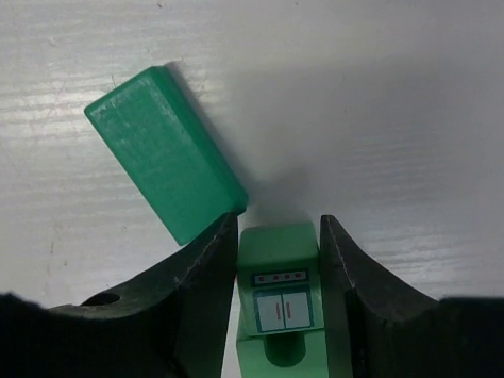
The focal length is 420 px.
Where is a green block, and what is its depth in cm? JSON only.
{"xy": [151, 128], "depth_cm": 14.2}
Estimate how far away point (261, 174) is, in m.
0.16
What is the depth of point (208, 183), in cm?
15.0
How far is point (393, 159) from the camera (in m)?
0.16
